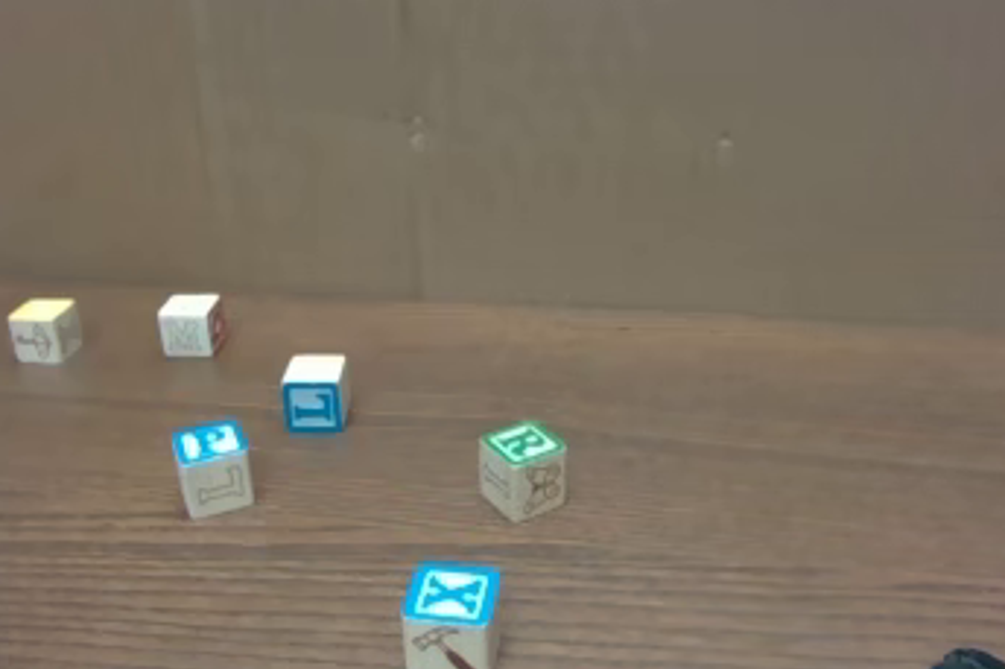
> how wide would u say the green-faced cube at pixel (518, 451) is
Report lengths in centimetres.
Around 3.8 cm across.
> Tell me the distance from the camera to the green-faced cube at pixel (518, 451). Report lengths in centimetres.
It's 41.8 cm away.
